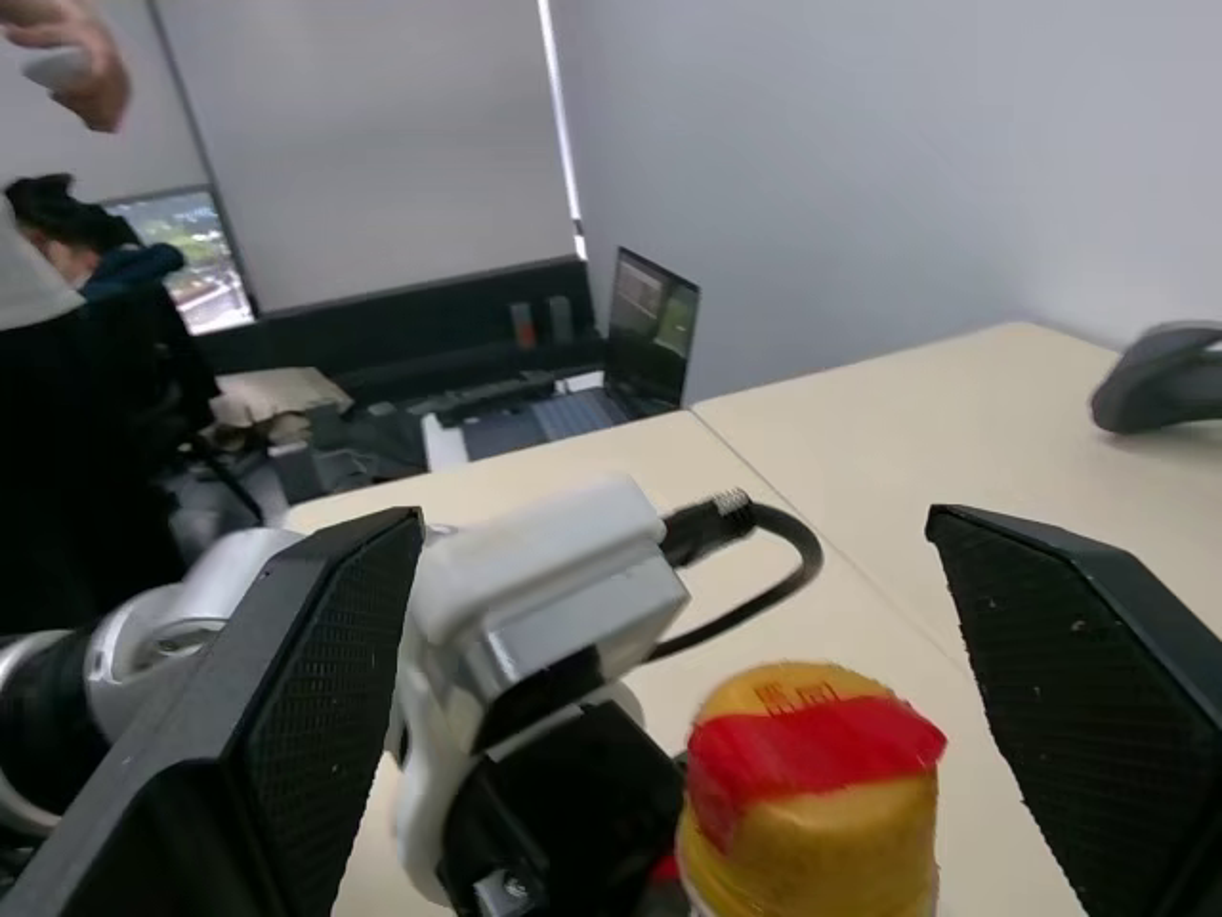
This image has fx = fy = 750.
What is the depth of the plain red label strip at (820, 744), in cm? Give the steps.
Physical span ≈ 3.3 cm
Endpoints: (690, 796), (911, 709)
Span in pixels = √((911 − 690)² + (796 − 709)²) = 238 px
Distance from the camera = focal length × physical span ÷ span in pixels = 750 × 3.3 ÷ 238 = 10.4 cm
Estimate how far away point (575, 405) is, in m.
1.056
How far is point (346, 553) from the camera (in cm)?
7.9
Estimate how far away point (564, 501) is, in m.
0.134
